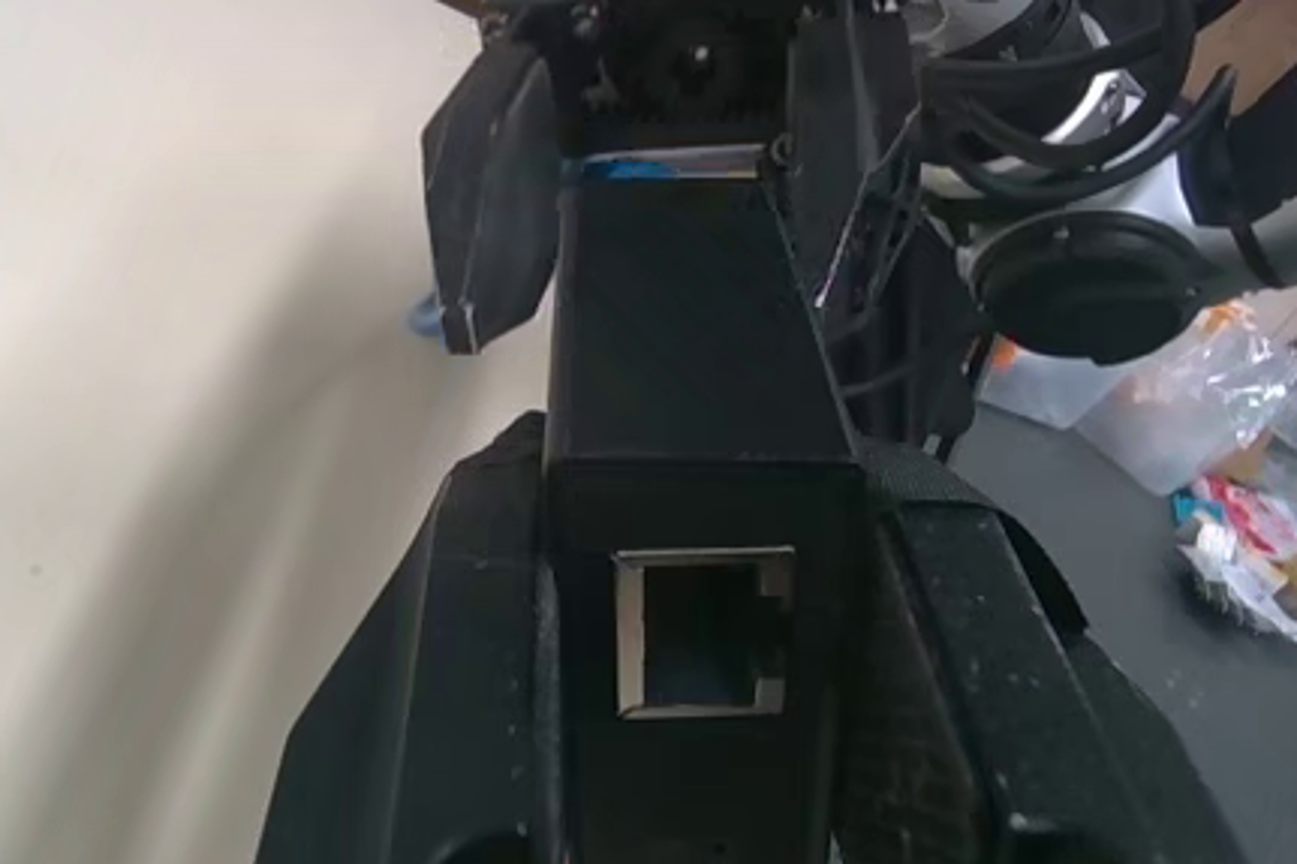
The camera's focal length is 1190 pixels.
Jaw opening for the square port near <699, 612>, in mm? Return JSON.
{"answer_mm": 11}
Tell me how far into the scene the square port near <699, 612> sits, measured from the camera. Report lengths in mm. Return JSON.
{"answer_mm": 78}
